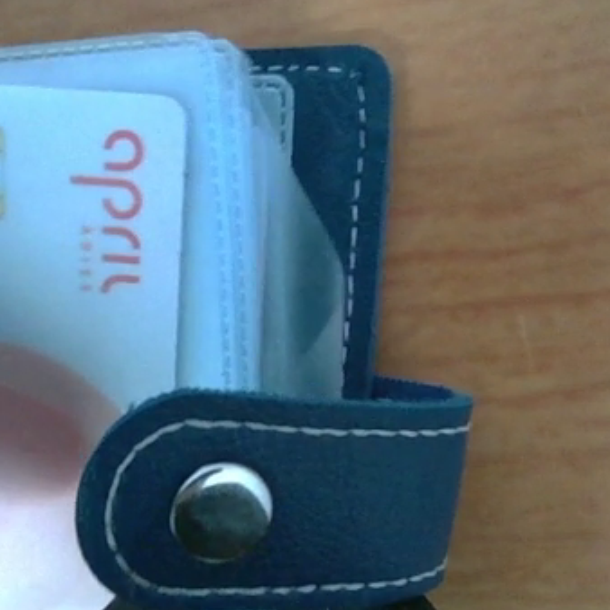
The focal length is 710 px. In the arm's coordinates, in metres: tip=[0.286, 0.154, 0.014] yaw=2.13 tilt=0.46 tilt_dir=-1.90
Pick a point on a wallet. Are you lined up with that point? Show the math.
Wallet: at (356, 452)
Where the gripper would land: (281, 580)
Error right in the image ≈ 0.014 m
Error up in the image ≈ 0.024 m
Image right, in the arm's axes = (cos(yaw), sin(yaw)) = (cos(2.13), sin(2.13)) = (-0.531, 0.848)
Image up, in the arm's axes = (-sin(yaw), cos(yaw)) = (-0.848, -0.531)
Move = error right · image right + error up · image up = 0.014 · (-0.531, 0.848) + 0.024 · (-0.848, -0.531) = (-0.028, -0.001) m
Target = tip + move = (0.286, 0.154) + (-0.028, -0.001) = (0.258, 0.153) m
Distance to move = √((-0.028)² + (-0.001)²) = 0.028 m
Lined up (within 0.02 m)? 0.028 ≥ 0.02, so no
